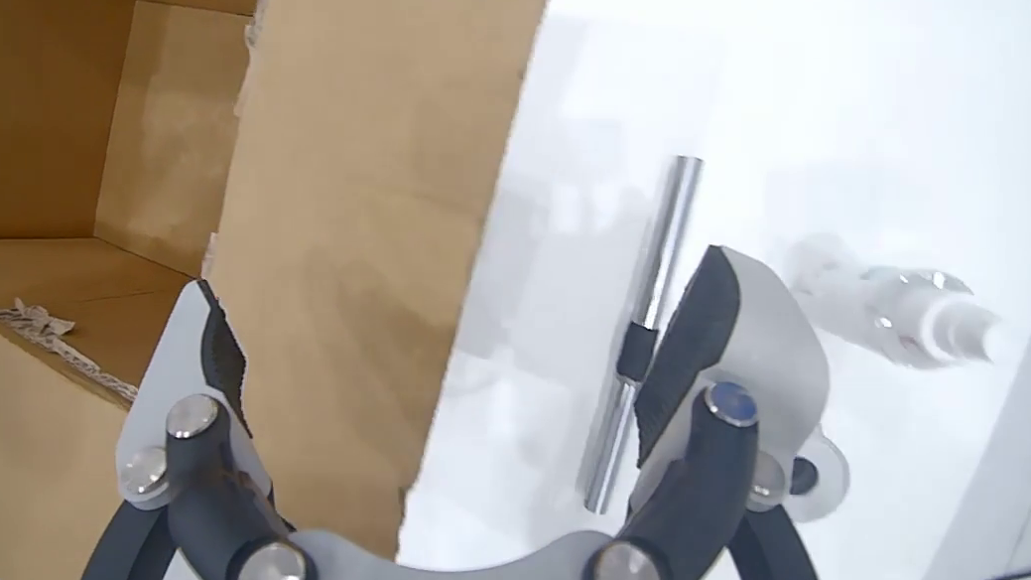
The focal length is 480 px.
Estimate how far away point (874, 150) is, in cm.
25.7
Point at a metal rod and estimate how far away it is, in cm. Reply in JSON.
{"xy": [657, 270], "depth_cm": 29.3}
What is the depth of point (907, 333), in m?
0.17
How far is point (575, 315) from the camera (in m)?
0.31
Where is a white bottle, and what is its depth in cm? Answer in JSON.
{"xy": [921, 318], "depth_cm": 16.0}
